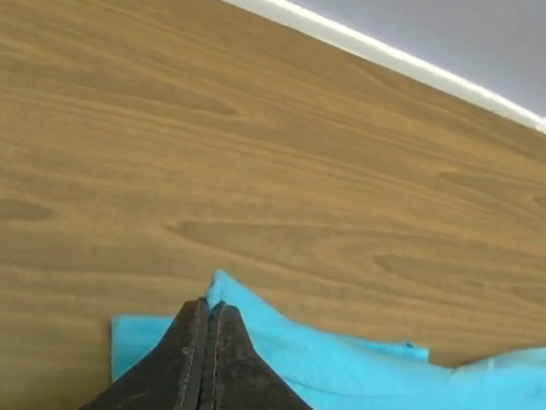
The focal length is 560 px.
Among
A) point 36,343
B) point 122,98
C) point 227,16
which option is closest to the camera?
point 36,343

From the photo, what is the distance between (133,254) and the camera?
23.9 cm

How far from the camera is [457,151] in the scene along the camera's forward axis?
0.394 meters

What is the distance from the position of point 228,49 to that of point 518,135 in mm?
248

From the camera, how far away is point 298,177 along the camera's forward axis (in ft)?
1.007

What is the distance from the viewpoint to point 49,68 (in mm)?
251

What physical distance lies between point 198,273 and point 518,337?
0.721 ft

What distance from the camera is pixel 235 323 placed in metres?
0.124

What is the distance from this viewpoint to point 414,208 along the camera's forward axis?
34.8 centimetres

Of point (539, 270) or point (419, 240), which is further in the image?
point (539, 270)

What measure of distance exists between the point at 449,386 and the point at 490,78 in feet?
0.813

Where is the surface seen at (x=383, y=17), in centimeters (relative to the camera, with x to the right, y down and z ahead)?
(7.0, -12.0, 37.7)

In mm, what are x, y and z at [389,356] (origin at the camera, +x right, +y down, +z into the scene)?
(58, 76, 280)

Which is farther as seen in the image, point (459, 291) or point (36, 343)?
point (459, 291)

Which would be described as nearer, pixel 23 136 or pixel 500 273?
pixel 23 136

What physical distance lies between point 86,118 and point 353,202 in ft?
0.497

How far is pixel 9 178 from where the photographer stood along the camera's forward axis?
222 mm

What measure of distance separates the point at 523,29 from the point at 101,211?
1.019 feet

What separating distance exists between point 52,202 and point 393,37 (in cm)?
26.2

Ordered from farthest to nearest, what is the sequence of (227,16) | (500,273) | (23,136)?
(500,273), (227,16), (23,136)

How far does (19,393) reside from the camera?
0.193 m

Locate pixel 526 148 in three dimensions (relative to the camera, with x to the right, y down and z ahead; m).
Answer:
(0.192, -0.042, 0.444)

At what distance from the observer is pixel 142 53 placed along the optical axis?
0.282 metres
